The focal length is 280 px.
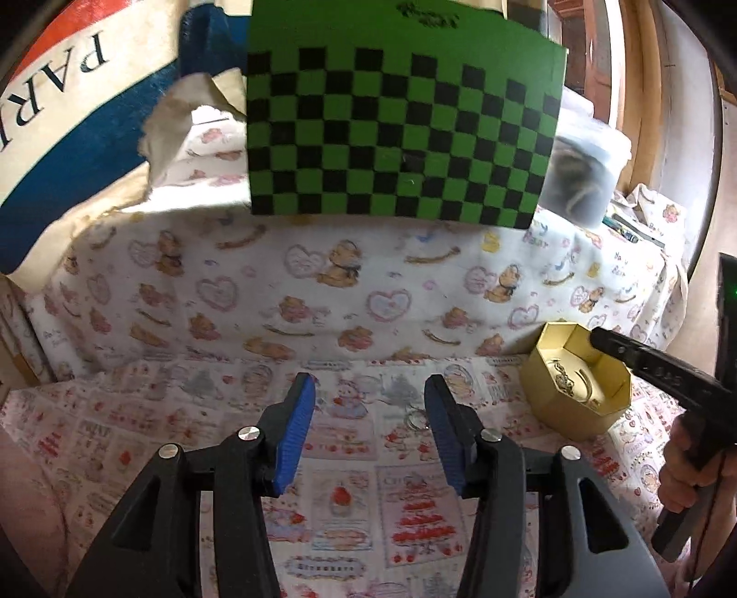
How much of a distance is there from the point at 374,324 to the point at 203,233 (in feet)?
0.484

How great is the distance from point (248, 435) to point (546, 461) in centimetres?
9.1

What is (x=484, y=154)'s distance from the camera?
0.129 m

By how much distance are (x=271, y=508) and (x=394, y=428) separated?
0.351 feet

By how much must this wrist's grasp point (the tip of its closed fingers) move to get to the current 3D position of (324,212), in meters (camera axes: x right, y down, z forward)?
(-0.023, -0.087, 0.017)

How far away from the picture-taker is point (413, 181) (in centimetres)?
13.9

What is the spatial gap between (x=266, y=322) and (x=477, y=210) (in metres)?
0.173

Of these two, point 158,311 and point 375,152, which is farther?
point 158,311

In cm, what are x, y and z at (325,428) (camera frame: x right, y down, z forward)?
(-3.0, 8.8, 19.1)

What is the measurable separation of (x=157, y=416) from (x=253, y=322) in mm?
121

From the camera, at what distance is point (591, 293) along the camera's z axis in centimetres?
23.0

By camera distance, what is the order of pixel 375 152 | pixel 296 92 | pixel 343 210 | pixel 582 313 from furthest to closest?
pixel 582 313
pixel 343 210
pixel 375 152
pixel 296 92

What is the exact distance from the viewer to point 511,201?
0.485 ft

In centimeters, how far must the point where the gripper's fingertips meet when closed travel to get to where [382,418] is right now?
9.0

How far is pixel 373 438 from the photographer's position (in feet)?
0.623

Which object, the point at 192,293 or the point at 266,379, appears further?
the point at 266,379

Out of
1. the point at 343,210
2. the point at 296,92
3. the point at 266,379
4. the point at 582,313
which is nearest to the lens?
the point at 296,92

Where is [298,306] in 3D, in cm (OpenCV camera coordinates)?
(-5.1, -0.1, 20.8)

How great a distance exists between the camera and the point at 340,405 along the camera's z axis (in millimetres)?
209

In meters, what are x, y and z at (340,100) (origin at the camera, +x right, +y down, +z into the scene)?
(-0.013, -0.098, 0.108)

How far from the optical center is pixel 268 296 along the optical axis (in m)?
0.200

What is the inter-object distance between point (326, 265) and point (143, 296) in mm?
166

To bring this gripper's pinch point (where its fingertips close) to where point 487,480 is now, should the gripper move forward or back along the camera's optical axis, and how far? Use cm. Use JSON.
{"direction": "back", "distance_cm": 7.0}

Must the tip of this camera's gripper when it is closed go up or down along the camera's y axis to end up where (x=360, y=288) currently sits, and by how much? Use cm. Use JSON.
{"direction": "up", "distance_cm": 4.9}

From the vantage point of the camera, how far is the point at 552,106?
105 mm

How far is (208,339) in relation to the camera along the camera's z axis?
8.72 inches

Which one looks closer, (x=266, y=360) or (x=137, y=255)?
(x=137, y=255)
